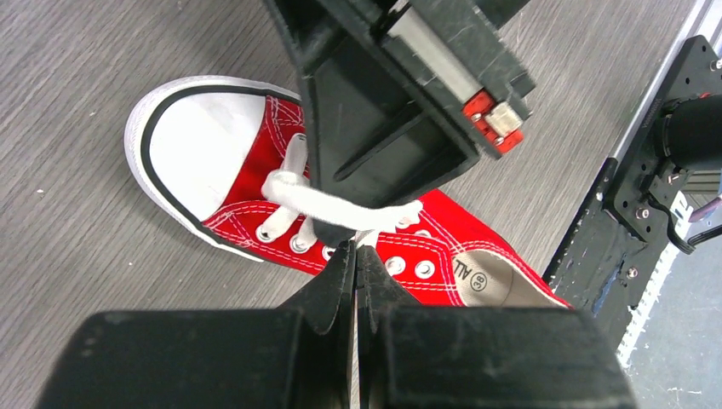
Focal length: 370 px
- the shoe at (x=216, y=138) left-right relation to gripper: left
